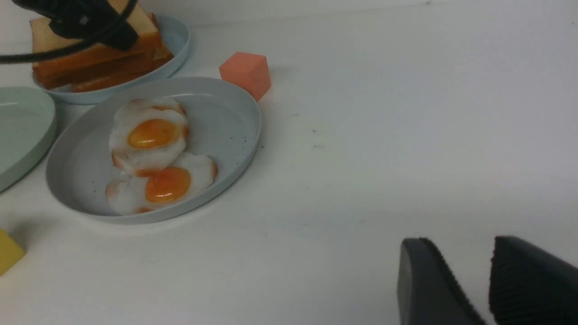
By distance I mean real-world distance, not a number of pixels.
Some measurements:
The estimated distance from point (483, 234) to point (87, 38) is 0.385m.
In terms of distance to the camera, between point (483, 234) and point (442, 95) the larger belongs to point (442, 95).
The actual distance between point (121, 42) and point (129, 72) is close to 0.047m.
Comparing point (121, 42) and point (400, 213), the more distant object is point (121, 42).
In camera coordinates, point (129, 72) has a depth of 0.467m.
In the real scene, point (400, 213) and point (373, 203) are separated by 0.021m, point to point.
